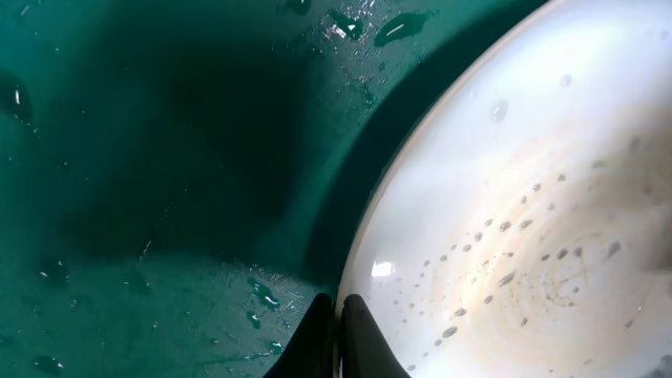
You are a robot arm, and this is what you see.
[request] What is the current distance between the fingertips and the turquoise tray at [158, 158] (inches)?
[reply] 2.4 inches.
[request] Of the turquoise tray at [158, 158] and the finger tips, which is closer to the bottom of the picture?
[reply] The finger tips.
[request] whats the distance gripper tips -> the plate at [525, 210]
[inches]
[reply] 2.6 inches.
